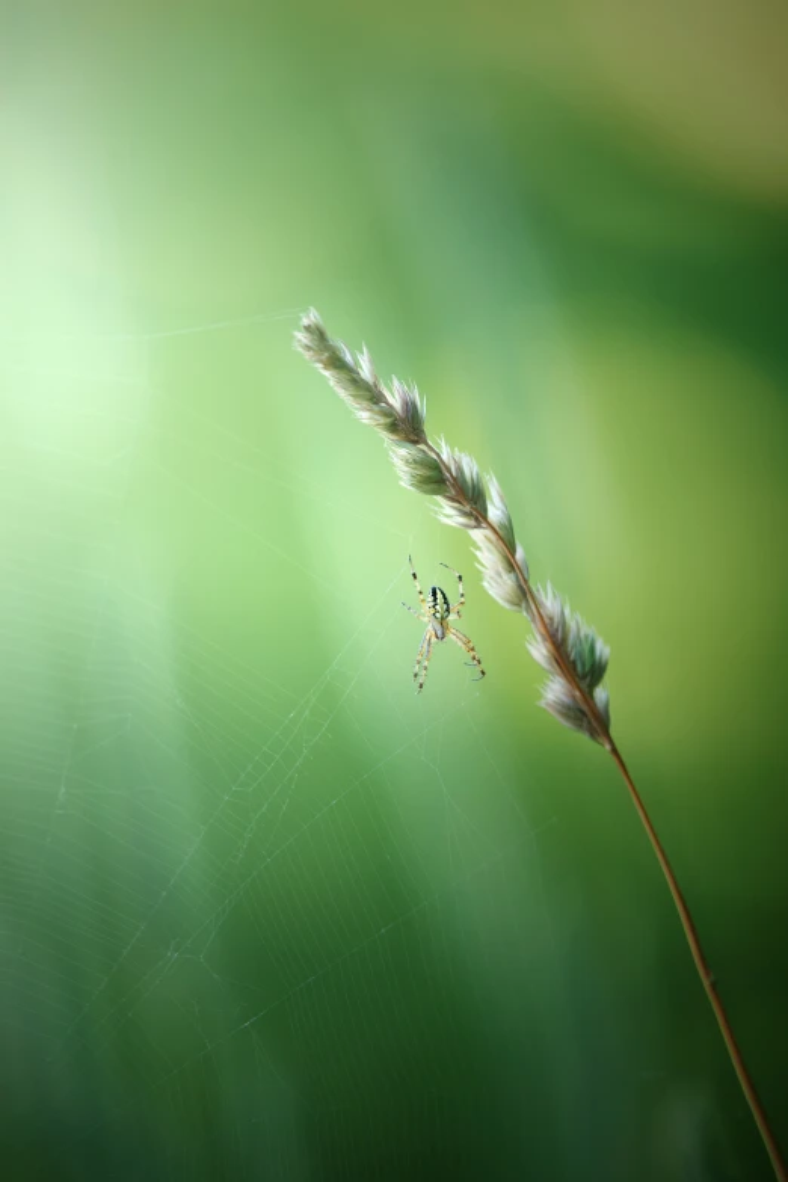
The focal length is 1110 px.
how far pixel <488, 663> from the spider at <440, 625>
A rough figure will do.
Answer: About 1 centimetre.
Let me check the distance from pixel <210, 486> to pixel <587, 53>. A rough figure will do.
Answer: About 8 centimetres.
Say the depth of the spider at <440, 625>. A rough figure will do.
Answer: About 16 centimetres.
